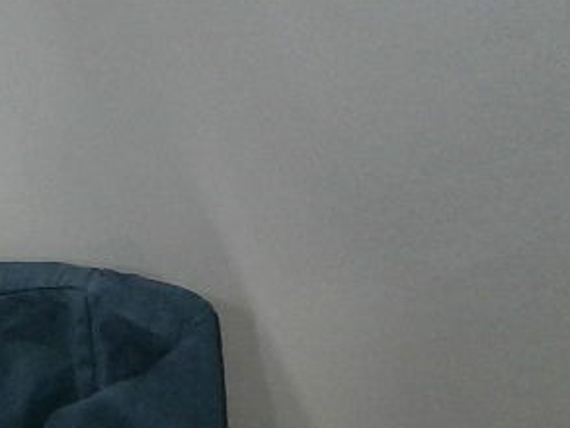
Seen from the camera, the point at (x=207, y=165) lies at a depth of 33.8 cm.
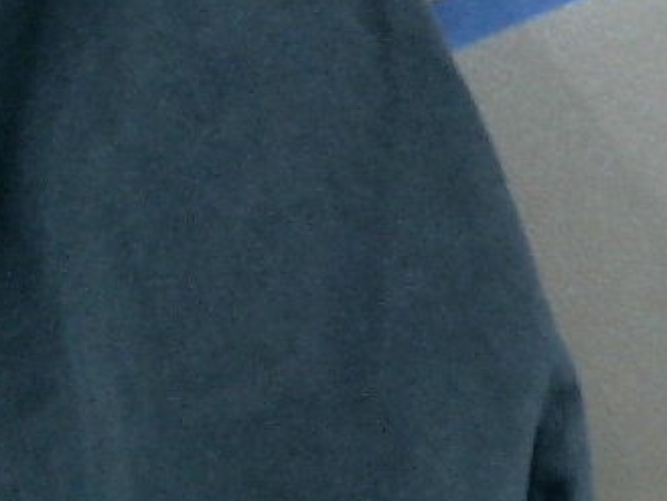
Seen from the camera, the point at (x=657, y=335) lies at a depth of 16.0 cm.
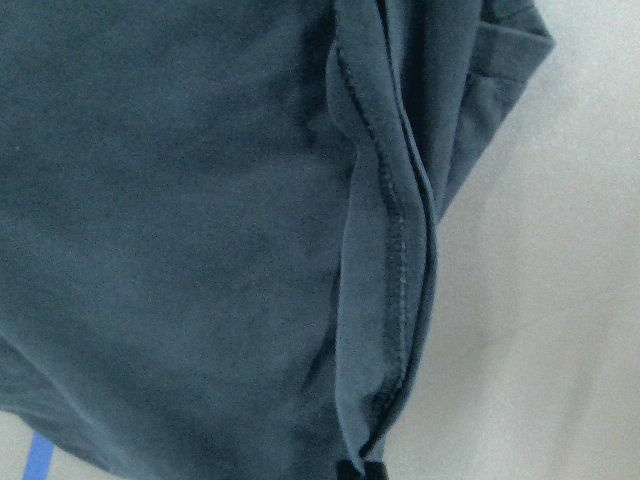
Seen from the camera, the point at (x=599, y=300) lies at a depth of 17.2 cm.
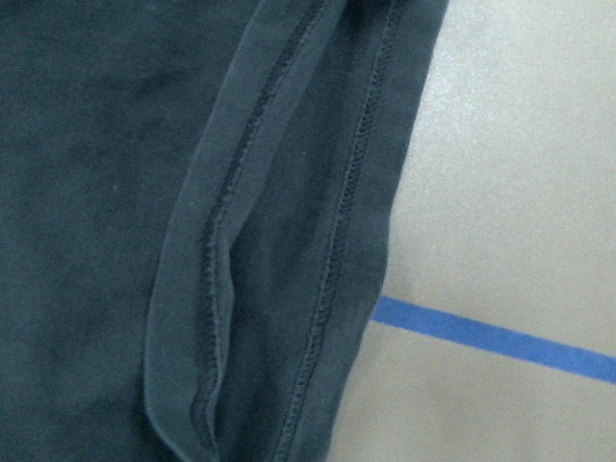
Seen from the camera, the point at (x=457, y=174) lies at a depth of 17.3 cm.
